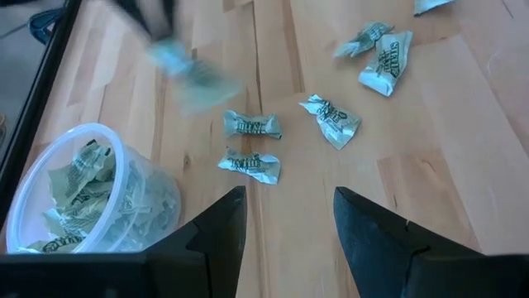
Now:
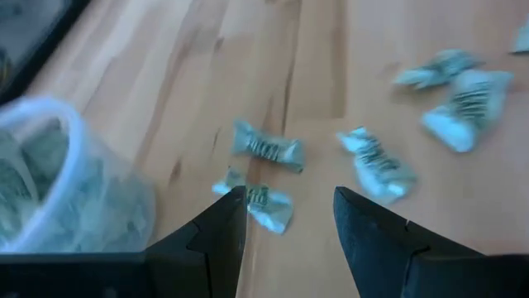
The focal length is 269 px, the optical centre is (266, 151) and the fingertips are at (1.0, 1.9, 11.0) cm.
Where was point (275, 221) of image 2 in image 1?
[269, 176]
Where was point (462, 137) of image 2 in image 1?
[386, 85]
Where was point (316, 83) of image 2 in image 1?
[278, 68]
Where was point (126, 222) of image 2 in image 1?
[161, 202]
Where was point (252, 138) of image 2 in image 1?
[239, 122]
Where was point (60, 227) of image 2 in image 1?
[120, 214]
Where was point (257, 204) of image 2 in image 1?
[253, 168]
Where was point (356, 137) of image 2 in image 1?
[313, 102]
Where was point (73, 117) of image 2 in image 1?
[109, 133]
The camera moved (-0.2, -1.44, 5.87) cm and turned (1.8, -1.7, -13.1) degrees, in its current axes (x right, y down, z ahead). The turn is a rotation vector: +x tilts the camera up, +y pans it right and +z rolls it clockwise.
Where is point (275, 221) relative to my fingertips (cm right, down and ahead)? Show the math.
Match in image 1: (269, 176)
Lens distortion: small
With the camera's turn undone = (269, 176) rotated by (-1.8, 1.7, 13.1) degrees = (270, 185)
Parallax in y = 185 - 221 = -36 px
Pixels from centre = 185 - 151 = 34 px
Depth = (focal length · move down - pixels from centre · move ahead) / parallax = (269 · (-1.44) - 34 · 5.87) / (-36) = (-387.36 - 199.58) / (-36) = -586.94 / (-36) = 16.3 cm
Right of the camera = (x - centre x) · depth / focal length = (275 - 266) · 16.3 / 269 = 0.5 cm
Down from the camera = (y - centre y) · depth / focal length = (221 - 151) · 16.3 / 269 = 4.2 cm
From the fingertips = (right, down, depth) - fingertips = (0.5, 4.2, 16.3) - (1.0, 1.9, 11.0) = (-0.5, 2.3, 5.3) cm
Would the fingertips close on that exact spot? no
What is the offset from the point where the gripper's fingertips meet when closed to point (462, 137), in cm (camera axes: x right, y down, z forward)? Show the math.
Match in image 1: (386, 85)
Lens distortion: small
With the camera's turn undone = (386, 85) rotated by (-1.8, 1.7, 13.1) degrees = (406, 123)
Parallax in x = 406 - 462 = -56 px
Pixels from centre = 406 - 266 = 140 px
Depth = (focal length · move right - pixels from centre · move ahead) / parallax = (269 · (-0.2) - 140 · 5.87) / (-56) = (-53.8 - 821.8) / (-56) = -875.6 / (-56) = 15.6 cm
Right of the camera = (x - centre x) · depth / focal length = (462 - 266) · 15.6 / 269 = 11.4 cm
Down from the camera = (y - centre y) · depth / focal length = (137 - 151) · 15.6 / 269 = -0.8 cm
From the fingertips = (right, down, depth) - fingertips = (11.4, -0.8, 15.6) - (1.0, 1.9, 11.0) = (10.4, -2.7, 4.6) cm
Would the fingertips close on that exact spot? no
